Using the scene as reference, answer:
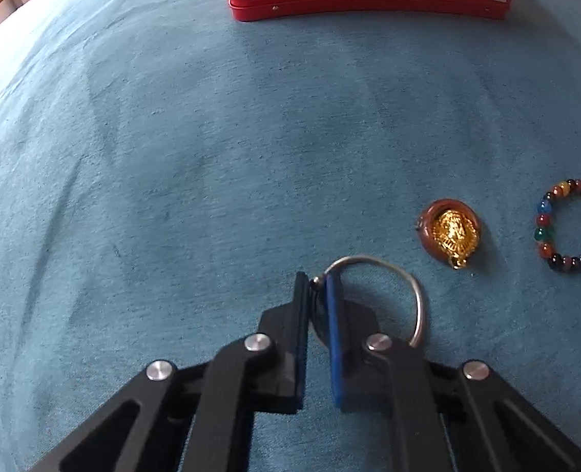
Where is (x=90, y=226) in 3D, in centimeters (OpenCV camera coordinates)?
(-10.7, -0.2, 14.4)

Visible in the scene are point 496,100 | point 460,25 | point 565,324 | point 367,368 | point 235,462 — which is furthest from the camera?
point 460,25

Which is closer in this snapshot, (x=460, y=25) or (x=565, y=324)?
(x=565, y=324)

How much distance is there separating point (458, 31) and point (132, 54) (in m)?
0.253

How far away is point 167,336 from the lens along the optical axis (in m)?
0.124

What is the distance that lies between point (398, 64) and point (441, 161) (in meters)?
0.073

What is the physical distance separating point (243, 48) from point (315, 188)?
11.6 cm

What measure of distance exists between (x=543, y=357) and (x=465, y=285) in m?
0.057

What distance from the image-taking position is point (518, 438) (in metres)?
0.046

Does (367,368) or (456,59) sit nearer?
(367,368)

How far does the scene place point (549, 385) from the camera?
0.097 m

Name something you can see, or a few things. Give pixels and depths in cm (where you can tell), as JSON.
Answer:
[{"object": "silver bangle", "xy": [413, 284]}, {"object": "blue cloth", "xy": [161, 126], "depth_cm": 16.0}, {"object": "brown disc", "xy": [453, 233], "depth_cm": 11.7}, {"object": "multicoloured bead bracelet", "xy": [572, 224]}]

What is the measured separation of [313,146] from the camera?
0.485ft

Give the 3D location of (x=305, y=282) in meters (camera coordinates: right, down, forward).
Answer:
(0.005, 0.017, 0.115)

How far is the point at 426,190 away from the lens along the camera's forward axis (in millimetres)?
136

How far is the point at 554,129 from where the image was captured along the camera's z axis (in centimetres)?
14.1

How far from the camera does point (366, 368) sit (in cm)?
7.6

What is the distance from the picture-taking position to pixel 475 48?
16.8cm
